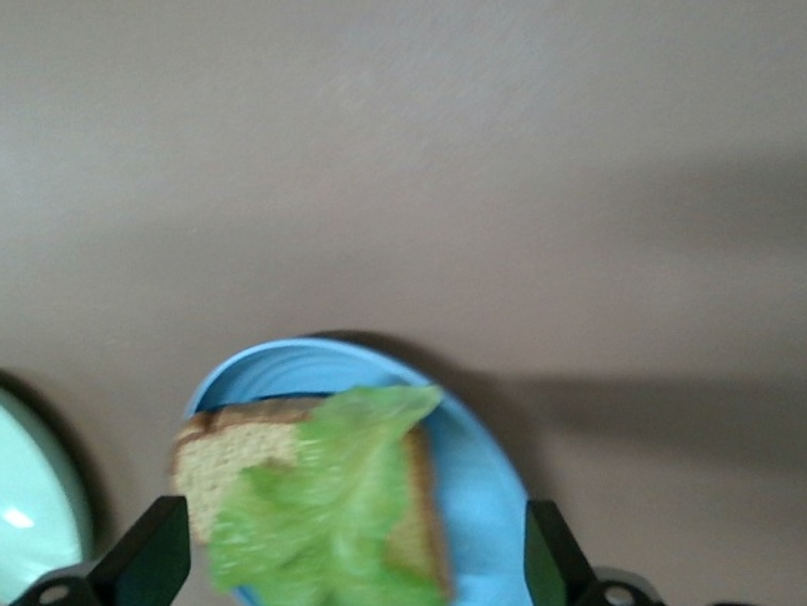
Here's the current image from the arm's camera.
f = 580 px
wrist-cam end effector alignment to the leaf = 1.3 inches to the left; 2.1 inches down
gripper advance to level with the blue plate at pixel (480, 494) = 3.8 inches
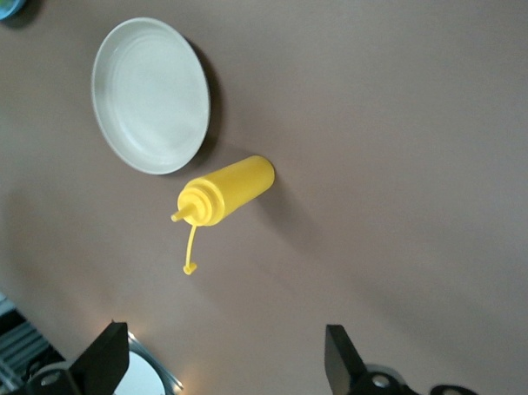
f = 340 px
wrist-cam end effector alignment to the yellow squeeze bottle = 1.0 inches to the left; 2.1 inches up
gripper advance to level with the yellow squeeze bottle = 6.7 inches
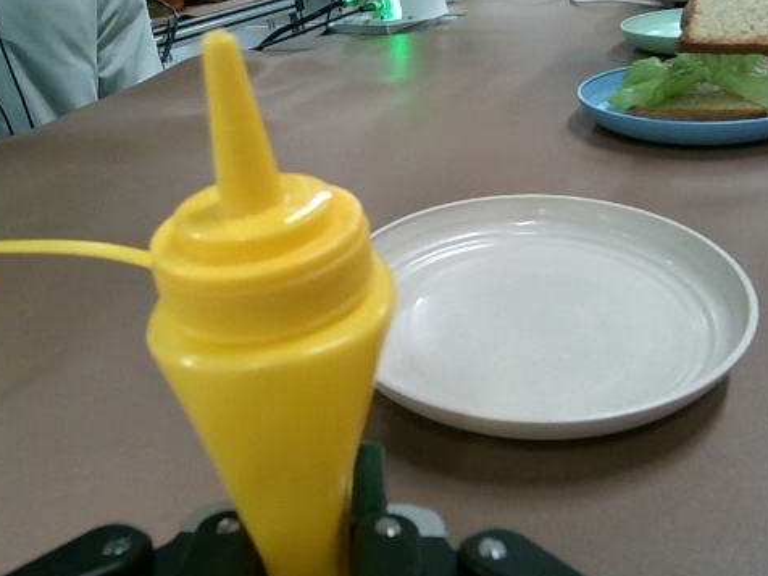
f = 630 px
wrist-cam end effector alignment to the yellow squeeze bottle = 0.2 inches to the left; 2.3 inches up
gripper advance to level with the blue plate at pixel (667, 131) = 13.2 inches
